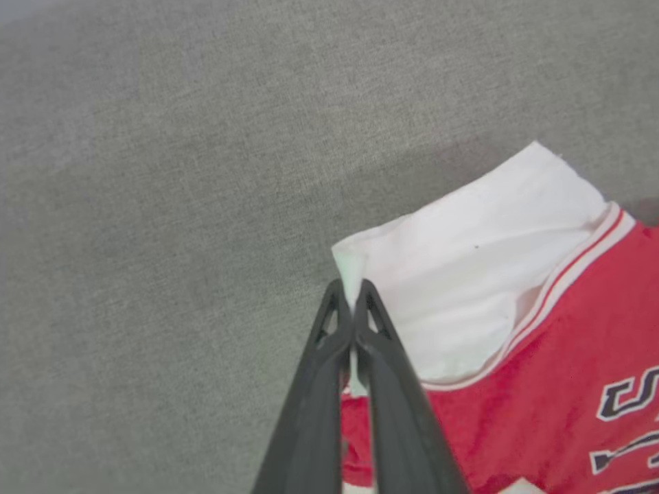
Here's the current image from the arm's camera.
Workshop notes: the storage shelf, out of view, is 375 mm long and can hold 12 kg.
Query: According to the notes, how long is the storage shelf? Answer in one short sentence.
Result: The storage shelf is 375 mm long.
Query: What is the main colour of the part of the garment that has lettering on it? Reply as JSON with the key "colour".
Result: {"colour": "red"}
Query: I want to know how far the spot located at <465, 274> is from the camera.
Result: 16.1 centimeters.
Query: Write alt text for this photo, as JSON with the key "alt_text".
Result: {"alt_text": "A dark gripper reaching over a red and white garment with lettering, lying on a grey fabric surface."}
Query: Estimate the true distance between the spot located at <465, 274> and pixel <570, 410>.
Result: 10.7 centimeters.
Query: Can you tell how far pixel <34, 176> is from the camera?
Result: 17.9 centimeters.
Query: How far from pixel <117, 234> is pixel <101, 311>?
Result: 4.1 centimeters.
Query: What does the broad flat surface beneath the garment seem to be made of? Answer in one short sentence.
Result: It seems to be made of woven fabric.
